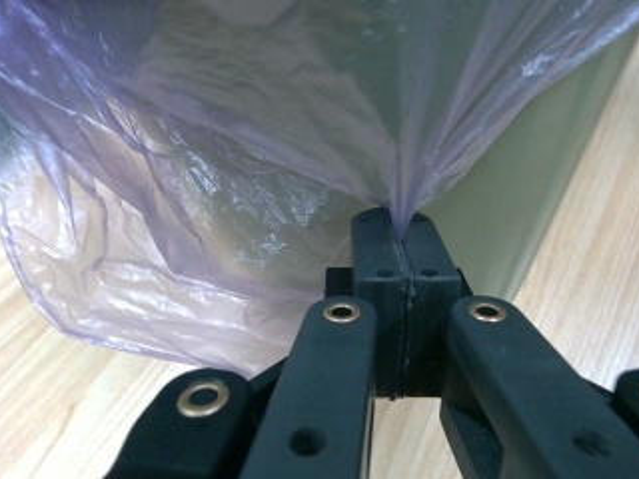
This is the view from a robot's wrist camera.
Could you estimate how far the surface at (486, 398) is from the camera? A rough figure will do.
6cm
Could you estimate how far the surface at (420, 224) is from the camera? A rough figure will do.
11cm
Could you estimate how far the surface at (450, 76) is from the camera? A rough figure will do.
10cm
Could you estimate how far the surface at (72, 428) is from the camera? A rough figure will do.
22cm
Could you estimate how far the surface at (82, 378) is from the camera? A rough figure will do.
23cm
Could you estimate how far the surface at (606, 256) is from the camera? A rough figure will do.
22cm
